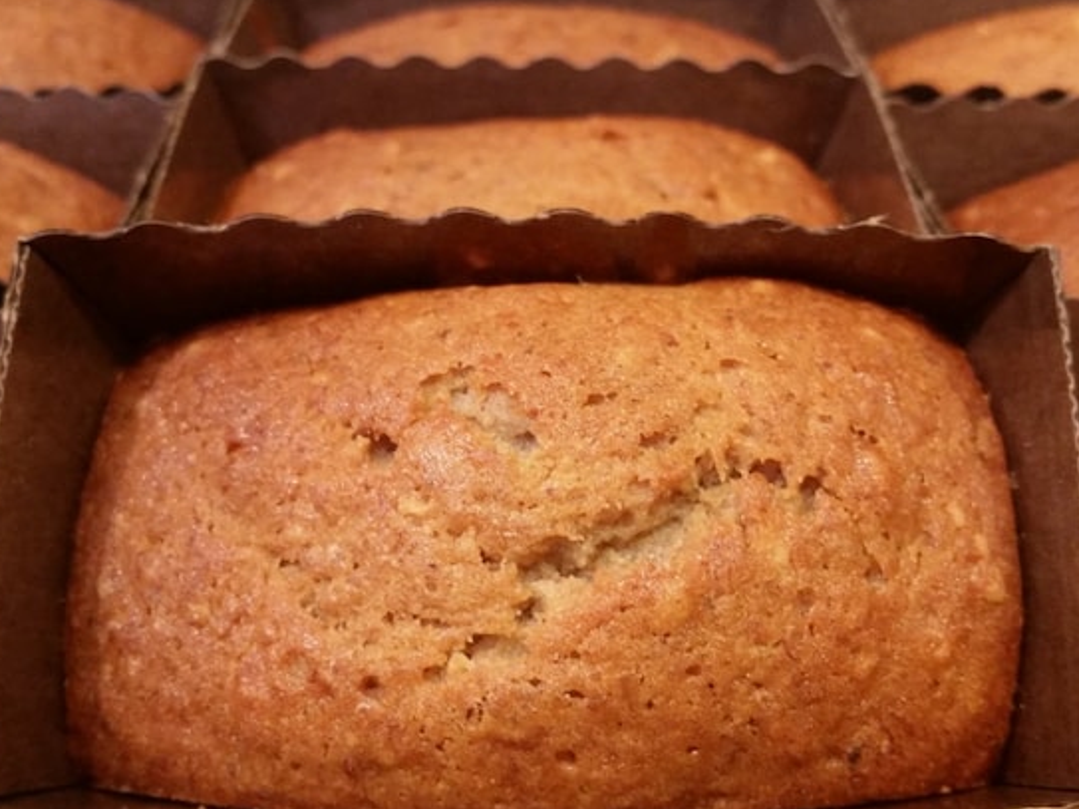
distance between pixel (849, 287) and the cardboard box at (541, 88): 10 cm
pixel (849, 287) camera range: 29 cm
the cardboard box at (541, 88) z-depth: 36 cm
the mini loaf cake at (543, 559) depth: 26 cm
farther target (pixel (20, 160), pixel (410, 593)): pixel (20, 160)
